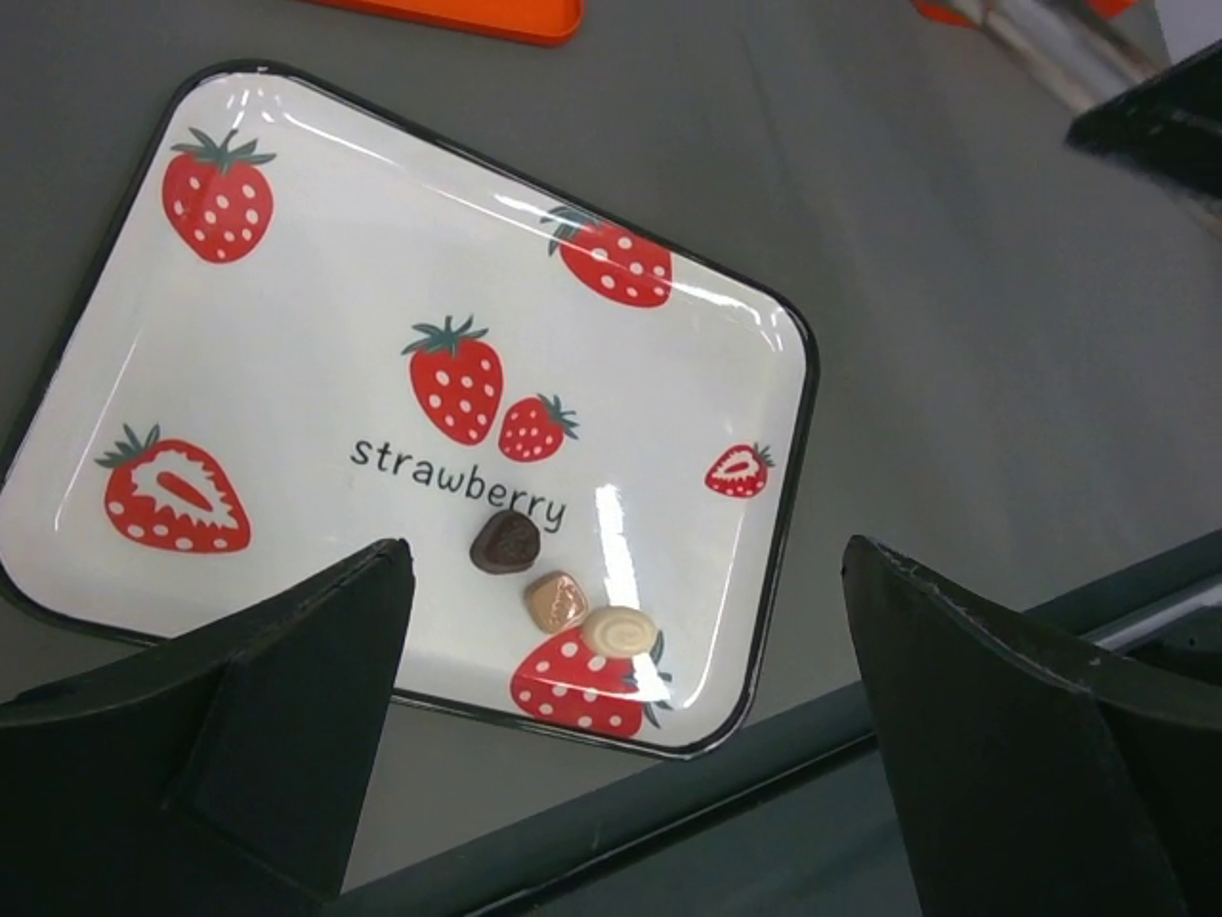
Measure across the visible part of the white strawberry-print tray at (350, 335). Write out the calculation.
Actual span ≈ 35.4 cm
Opposite edges: (78, 321), (793, 490)
Span in pixels = √((793 − 78)² + (490 − 321)²) = 735 px
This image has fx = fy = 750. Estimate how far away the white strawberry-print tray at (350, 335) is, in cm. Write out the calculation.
Distance = focal length × actual span ÷ span in pixels = 750 × 35.4 ÷ 735 = 36.1 cm
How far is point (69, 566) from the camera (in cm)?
29.9
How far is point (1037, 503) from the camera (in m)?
0.515
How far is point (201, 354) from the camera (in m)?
0.329
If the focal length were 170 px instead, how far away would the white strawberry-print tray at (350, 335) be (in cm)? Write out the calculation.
Distance = focal length × actual span ÷ span in pixels = 170 × 35.4 ÷ 735 = 8.2 cm
